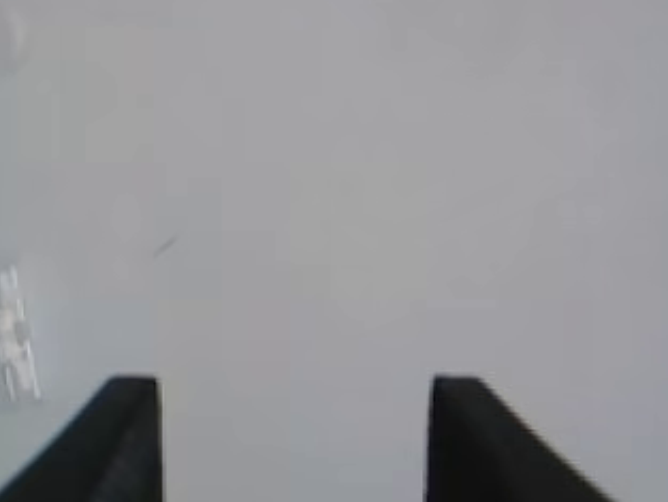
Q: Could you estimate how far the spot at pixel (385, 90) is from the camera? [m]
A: I'd estimate 0.28 metres.
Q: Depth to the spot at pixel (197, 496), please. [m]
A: The spot at pixel (197, 496) sits about 0.29 metres away.
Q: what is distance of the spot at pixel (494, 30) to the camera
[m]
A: About 0.28 metres from the camera.
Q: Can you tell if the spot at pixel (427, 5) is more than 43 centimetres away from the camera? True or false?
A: false
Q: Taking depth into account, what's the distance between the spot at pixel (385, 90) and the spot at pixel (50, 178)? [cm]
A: Close to 9 centimetres.
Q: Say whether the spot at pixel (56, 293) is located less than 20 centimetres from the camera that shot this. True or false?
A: false
